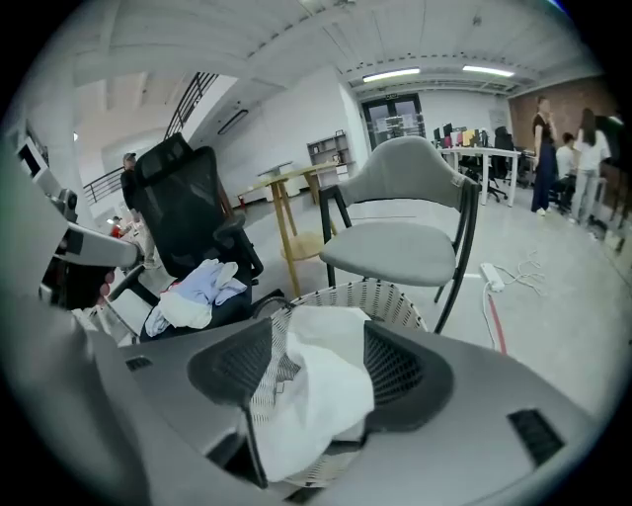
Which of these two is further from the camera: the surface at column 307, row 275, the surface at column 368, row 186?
The surface at column 307, row 275.

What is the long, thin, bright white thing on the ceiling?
A ceiling light

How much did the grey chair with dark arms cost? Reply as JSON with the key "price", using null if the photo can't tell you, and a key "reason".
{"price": null, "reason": "The photo doesn't show what the chair cost."}

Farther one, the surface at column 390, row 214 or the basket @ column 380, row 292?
The surface at column 390, row 214.

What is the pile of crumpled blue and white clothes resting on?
The black office chair

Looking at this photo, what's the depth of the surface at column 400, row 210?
6 ft.

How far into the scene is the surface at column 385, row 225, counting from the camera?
2 ft.

